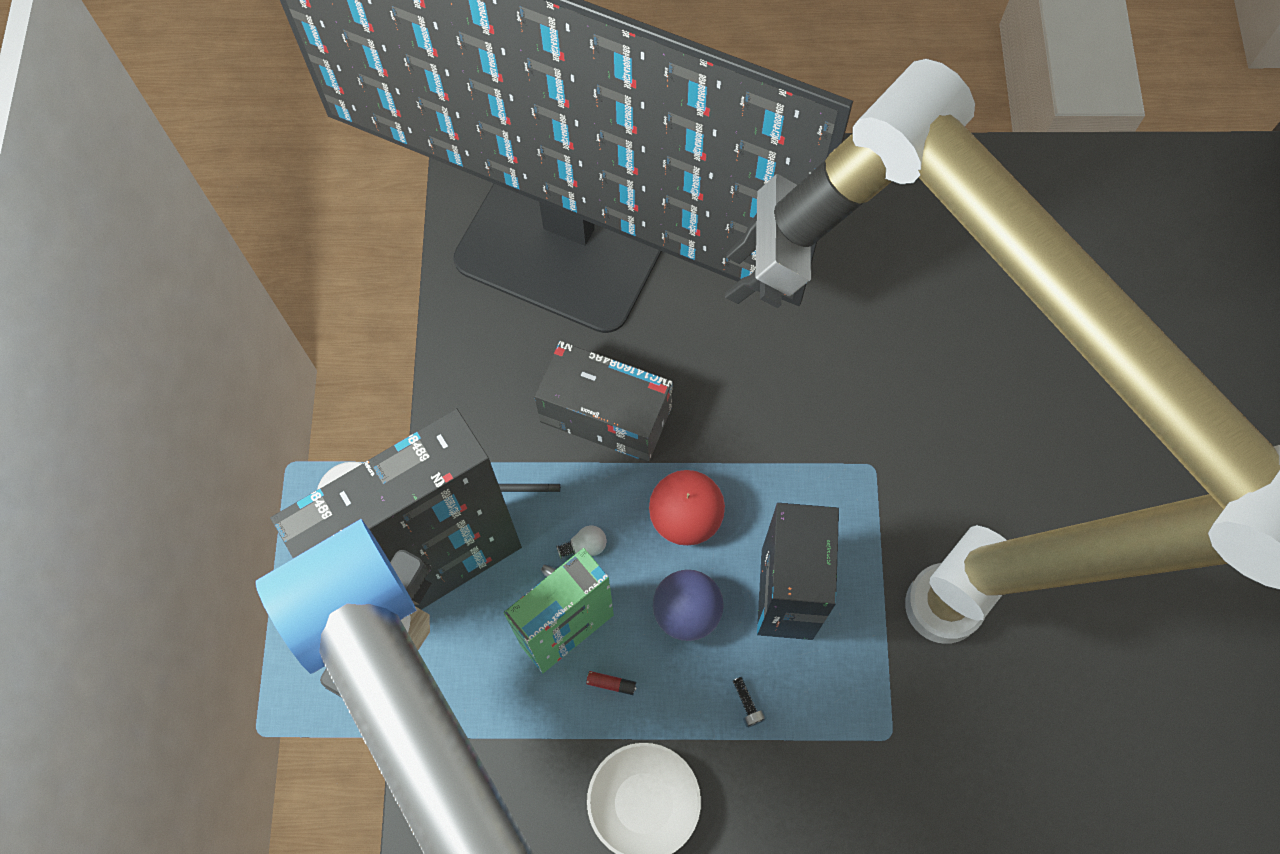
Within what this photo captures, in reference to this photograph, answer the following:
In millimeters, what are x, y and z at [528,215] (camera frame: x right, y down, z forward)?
(-132, -250, 1467)

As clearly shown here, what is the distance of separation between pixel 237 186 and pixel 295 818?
3.858 ft

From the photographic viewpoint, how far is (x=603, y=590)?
1.177m

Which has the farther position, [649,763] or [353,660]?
[649,763]

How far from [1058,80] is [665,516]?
1.332m

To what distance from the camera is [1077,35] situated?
86.64 inches

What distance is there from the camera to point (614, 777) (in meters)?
1.238

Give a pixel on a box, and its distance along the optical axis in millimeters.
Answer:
(416, 506), 1055 millimeters

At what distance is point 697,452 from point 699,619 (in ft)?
0.690

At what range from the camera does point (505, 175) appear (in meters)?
1.359

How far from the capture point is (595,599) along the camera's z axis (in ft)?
3.881

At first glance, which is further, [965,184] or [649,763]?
[649,763]

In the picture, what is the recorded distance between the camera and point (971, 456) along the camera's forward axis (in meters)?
1.367

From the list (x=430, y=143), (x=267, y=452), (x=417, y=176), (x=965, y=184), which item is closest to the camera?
(x=965, y=184)

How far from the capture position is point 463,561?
1.255 metres

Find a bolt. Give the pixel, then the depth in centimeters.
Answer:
[748, 704], 125.7 centimeters

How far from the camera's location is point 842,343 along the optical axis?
1416 millimetres

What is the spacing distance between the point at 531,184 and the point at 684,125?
28.0 cm

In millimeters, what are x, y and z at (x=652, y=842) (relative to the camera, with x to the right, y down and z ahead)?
(12, 408, 1216)
